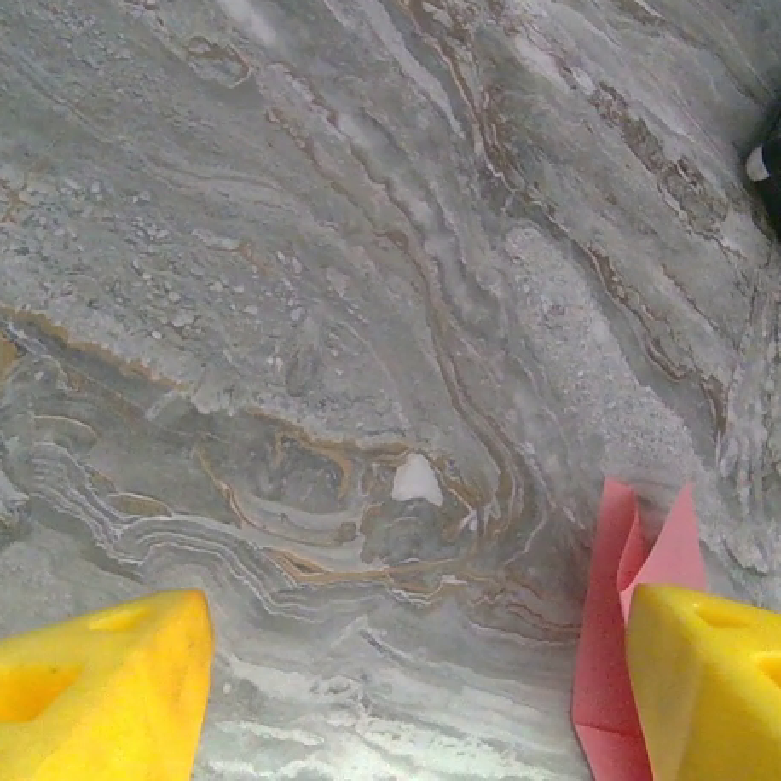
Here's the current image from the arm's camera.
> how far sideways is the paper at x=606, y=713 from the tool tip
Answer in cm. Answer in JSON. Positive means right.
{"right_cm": 7.7}
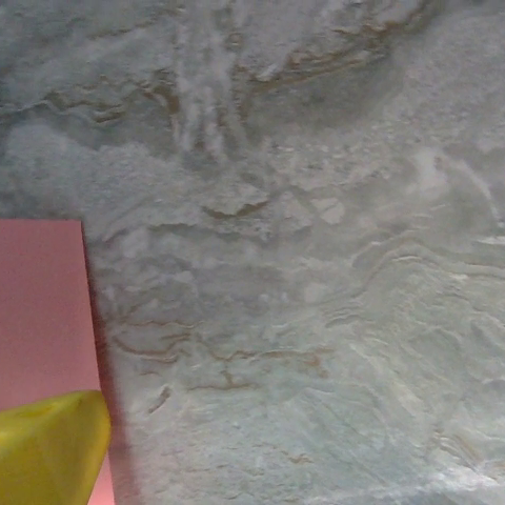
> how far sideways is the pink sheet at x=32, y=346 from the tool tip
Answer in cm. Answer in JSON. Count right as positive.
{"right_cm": -15.7}
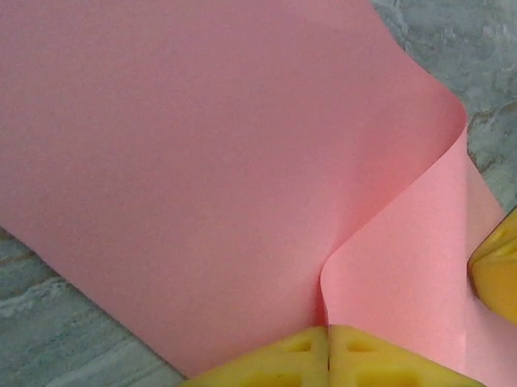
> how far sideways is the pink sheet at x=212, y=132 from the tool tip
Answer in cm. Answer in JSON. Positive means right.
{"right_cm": -2.4}
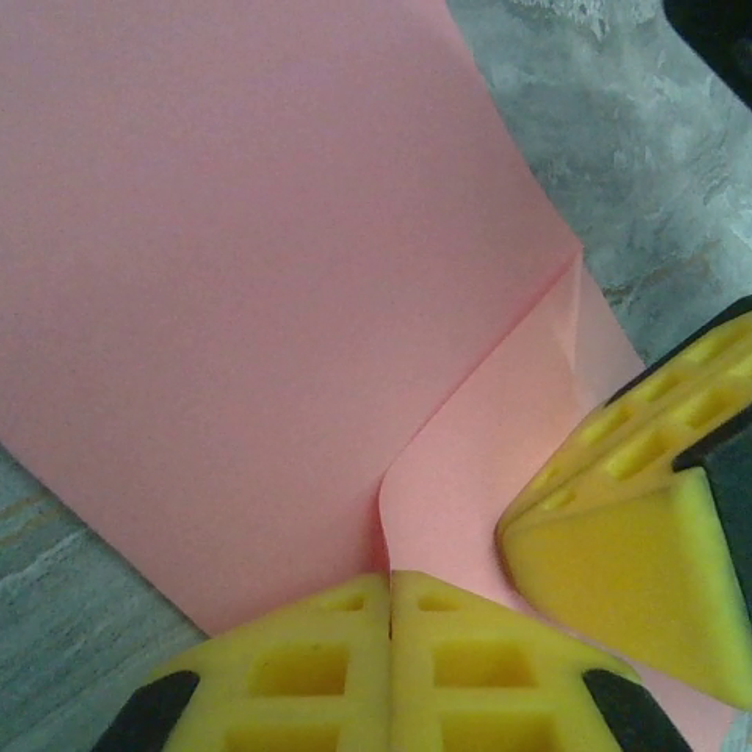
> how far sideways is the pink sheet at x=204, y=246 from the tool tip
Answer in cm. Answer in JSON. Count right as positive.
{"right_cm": -2.5}
